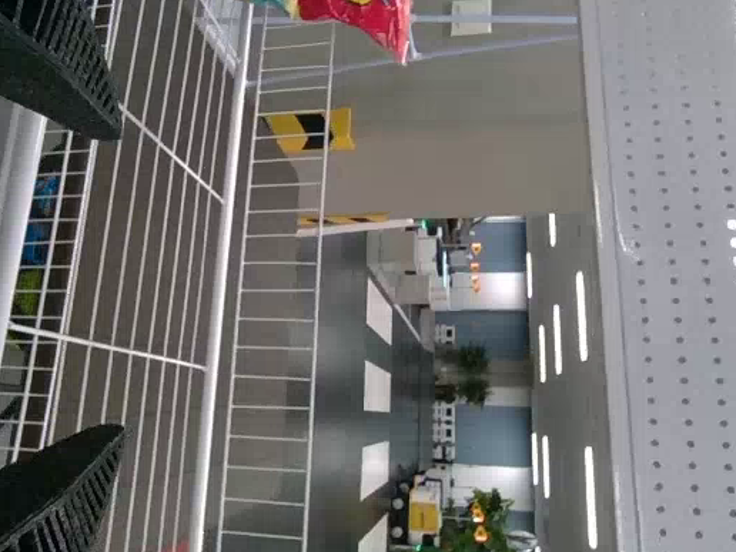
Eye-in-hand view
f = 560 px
Prompt: which one is more distant the spot at pixel (616, 314) or the spot at pixel (524, 141)
Response: The spot at pixel (524, 141).

Prompt: What's the distance from my viewpoint to the spot at pixel (353, 198)?
Response: 218.1 cm.

Prompt: Of the spot at pixel (628, 377) and the spot at pixel (452, 79), which sits deeper in the scene?
Response: The spot at pixel (452, 79).

Prompt: Depth of the spot at pixel (719, 257) from the viewer?
Response: 46.6 cm.

Prompt: Let me know the depth of the spot at pixel (626, 147).
Response: 50.0 cm.

